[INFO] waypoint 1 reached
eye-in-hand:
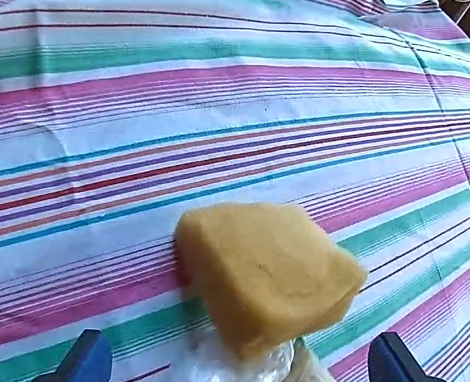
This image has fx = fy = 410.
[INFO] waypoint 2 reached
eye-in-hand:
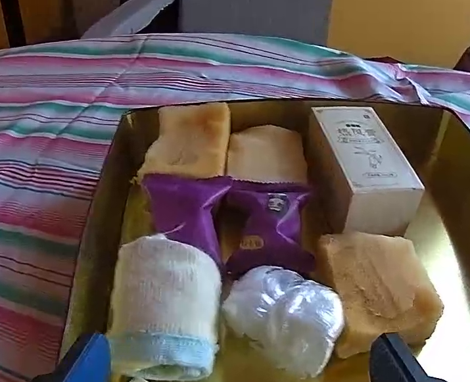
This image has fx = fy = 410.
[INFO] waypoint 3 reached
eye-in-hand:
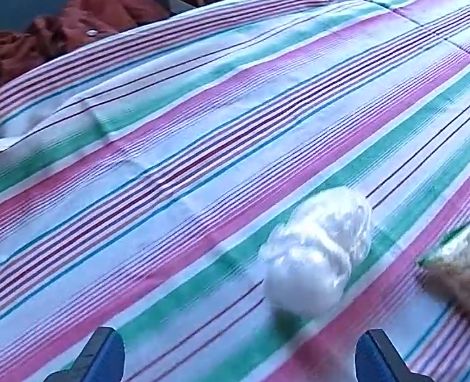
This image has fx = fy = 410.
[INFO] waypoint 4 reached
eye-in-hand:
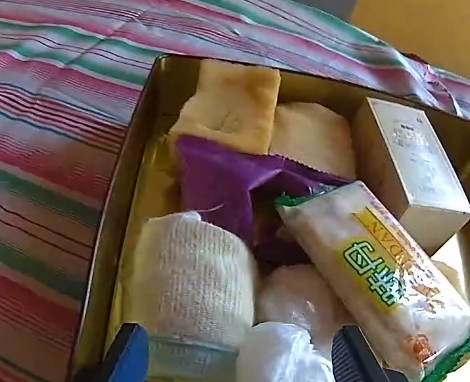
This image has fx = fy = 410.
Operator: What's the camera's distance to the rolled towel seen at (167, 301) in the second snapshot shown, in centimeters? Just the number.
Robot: 17.8
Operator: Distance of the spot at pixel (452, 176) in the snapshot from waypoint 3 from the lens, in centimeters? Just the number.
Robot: 23.9
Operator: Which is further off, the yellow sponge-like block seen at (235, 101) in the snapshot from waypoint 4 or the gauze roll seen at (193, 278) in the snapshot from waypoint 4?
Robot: yellow sponge-like block
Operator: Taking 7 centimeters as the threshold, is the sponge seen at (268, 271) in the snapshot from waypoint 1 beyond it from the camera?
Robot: Yep
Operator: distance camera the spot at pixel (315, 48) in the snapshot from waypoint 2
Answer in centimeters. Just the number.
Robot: 48.7
